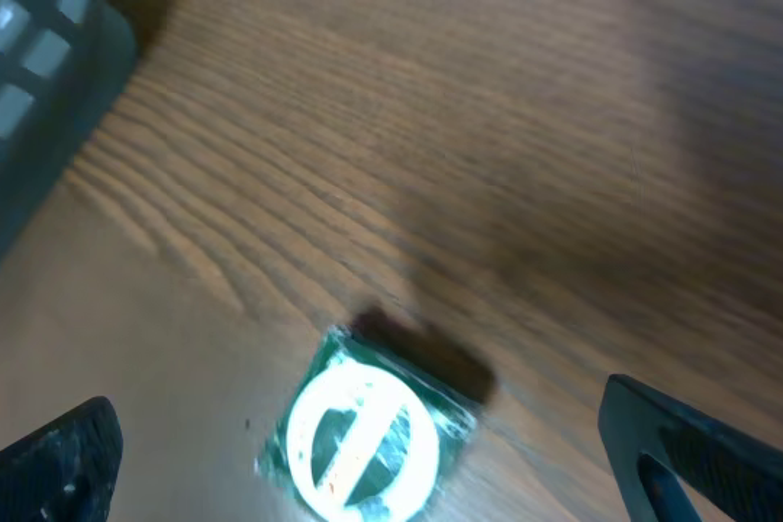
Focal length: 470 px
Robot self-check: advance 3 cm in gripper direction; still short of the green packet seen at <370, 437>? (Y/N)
Y
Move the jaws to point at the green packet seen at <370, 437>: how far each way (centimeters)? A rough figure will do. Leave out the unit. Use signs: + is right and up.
[+1, -5]
